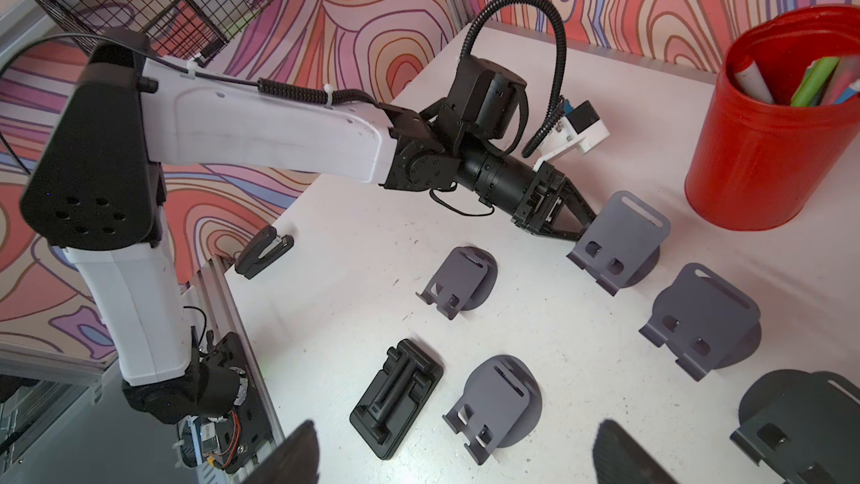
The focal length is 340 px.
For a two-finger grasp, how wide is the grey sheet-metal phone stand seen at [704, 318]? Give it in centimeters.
10.1 cm.
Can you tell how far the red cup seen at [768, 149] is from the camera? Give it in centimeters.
27.1 cm.
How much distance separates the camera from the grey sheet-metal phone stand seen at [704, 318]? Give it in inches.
11.1 in.
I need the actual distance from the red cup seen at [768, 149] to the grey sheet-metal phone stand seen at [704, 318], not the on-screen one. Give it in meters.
0.137 m.
